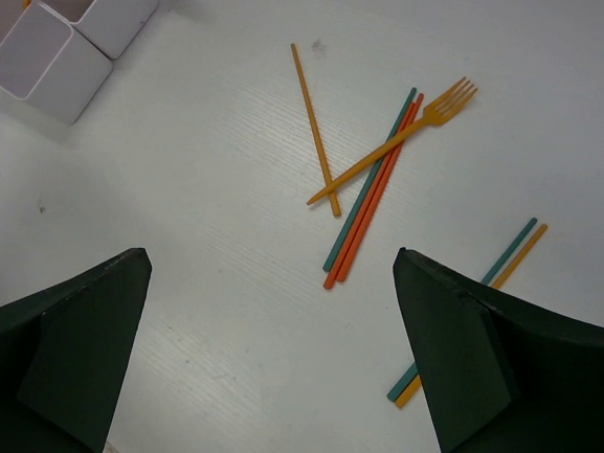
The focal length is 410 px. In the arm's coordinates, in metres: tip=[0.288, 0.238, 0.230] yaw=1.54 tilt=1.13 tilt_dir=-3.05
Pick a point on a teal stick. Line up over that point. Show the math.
Teal stick: at (331, 258)
Going straight down, the gripper lands at: (339, 287)
Gap right in the picture: about -0.006 m
Gap up in the picture: about 0.025 m
Picture right, in the arm's axes = (cos(yaw), sin(yaw)) = (cos(1.54), sin(1.54)) = (0.031, 1.000)
Picture up, in the arm's axes = (-sin(yaw), cos(yaw)) = (-1.000, 0.031)
Move = gap right * picture right + gap up * picture up = -0.006 * (0.031, 1.000) + 0.025 * (-1.000, 0.031) = (-0.025, -0.005) m
Goal = tip + move = (0.288, 0.238) + (-0.025, -0.005) = (0.263, 0.233) m
Length of the move = sqrt((-0.025)^2 + (-0.005)^2) = 0.025 m
Lined up before the move (within 0.02 m)? 0.025 >= 0.02, so no
